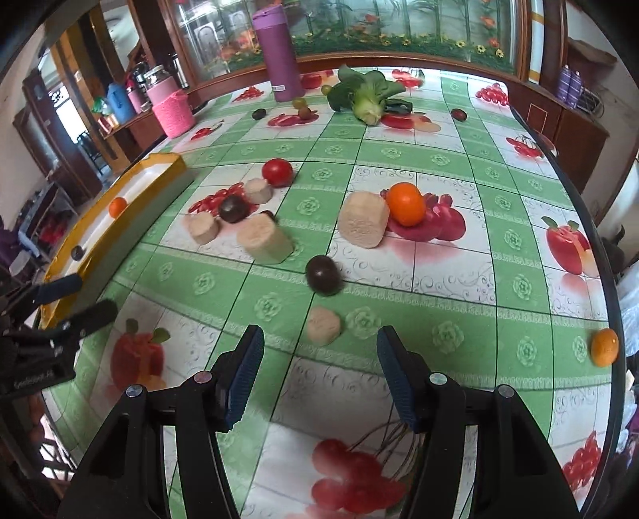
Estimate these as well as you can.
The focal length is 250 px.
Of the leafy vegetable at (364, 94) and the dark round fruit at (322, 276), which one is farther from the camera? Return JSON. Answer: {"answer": "leafy vegetable"}
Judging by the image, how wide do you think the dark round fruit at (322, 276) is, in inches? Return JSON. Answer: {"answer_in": 0.9}
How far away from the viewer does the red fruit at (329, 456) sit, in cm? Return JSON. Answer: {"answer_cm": 11.0}
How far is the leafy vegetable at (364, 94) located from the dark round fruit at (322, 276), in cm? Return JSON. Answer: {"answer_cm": 28.9}
